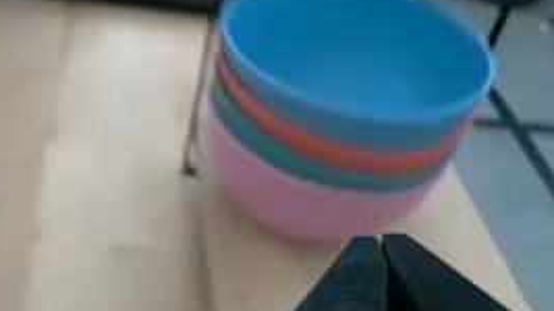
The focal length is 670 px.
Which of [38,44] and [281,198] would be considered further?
[38,44]

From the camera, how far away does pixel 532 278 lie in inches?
69.17

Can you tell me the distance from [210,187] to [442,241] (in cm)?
15.4

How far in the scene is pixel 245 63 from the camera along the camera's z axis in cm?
32.6

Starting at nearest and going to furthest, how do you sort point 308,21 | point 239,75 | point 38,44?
point 239,75
point 308,21
point 38,44

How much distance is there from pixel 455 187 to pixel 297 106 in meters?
0.211

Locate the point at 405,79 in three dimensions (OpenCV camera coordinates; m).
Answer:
(0.079, -0.046, 0.407)

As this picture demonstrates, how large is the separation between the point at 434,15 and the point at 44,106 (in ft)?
0.993

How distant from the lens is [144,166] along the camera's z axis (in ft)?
1.622

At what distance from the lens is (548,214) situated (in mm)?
1985

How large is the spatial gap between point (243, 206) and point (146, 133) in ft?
0.543

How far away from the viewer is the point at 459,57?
1.245 feet

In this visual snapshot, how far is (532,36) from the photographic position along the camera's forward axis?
2.994 m

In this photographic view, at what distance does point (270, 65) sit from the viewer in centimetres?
40.8

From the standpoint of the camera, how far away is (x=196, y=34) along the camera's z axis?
2.144 ft

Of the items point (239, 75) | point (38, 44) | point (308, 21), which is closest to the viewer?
point (239, 75)

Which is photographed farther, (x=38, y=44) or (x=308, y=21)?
(x=38, y=44)

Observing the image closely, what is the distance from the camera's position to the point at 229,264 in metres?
0.379

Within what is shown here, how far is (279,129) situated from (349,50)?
0.119m

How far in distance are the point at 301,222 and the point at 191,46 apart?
317mm

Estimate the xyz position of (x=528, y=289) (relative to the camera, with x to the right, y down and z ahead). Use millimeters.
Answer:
(661, 352, 1725)

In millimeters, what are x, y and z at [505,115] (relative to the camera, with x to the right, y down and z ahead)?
(830, -146, 2382)

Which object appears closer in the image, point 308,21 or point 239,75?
point 239,75
